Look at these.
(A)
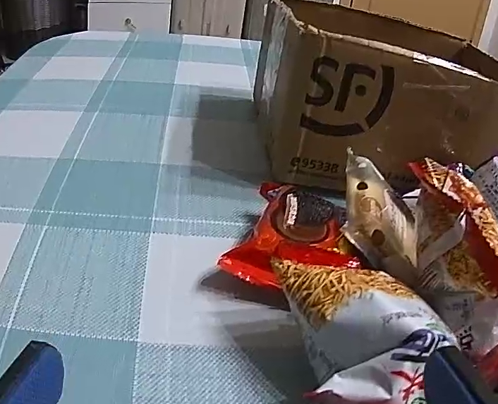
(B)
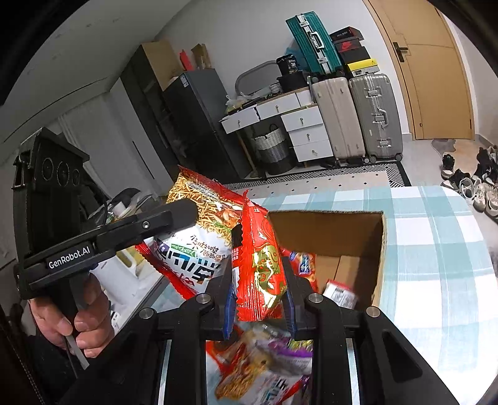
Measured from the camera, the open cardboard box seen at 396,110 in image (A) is 30.8 centimetres away.
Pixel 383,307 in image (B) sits 22.1 centimetres from the camera.
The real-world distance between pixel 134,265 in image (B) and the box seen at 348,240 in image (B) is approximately 86.7 centimetres.
